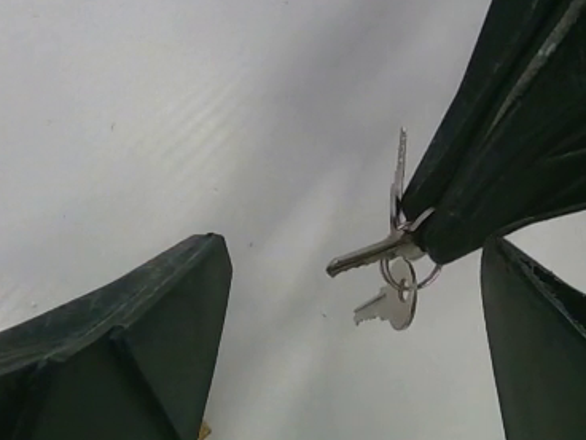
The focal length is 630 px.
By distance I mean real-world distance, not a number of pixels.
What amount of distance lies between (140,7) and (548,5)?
19.3 cm

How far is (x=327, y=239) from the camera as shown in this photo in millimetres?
273

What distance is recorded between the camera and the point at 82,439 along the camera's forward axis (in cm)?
8.3

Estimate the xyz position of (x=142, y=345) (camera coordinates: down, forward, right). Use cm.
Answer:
(1.9, 10.1, -2.3)

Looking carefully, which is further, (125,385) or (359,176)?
(359,176)

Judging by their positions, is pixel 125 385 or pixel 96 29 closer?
pixel 125 385

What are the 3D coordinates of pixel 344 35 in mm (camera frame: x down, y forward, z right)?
(-93, 310, 26)

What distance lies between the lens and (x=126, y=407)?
0.10 m

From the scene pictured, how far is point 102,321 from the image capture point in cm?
9.6

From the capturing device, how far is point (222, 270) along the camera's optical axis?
14.9cm

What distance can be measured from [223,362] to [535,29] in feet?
0.55

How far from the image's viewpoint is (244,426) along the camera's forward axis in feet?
0.78

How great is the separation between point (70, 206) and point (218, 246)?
4.38 inches

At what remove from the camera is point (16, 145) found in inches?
9.33

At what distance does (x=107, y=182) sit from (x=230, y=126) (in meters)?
0.06

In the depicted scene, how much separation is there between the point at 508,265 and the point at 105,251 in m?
0.16

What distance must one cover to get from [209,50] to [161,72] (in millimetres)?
25

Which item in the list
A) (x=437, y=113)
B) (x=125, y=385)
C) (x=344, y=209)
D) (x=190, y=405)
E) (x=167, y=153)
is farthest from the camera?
(x=437, y=113)

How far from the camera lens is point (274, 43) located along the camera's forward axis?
0.959 feet

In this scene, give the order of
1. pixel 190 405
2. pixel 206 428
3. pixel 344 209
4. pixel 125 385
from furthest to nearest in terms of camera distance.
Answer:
pixel 344 209
pixel 206 428
pixel 190 405
pixel 125 385

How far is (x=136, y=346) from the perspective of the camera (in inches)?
3.88

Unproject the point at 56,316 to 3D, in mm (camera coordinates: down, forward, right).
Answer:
(14, 99, -35)

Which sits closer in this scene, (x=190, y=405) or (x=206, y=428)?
(x=190, y=405)
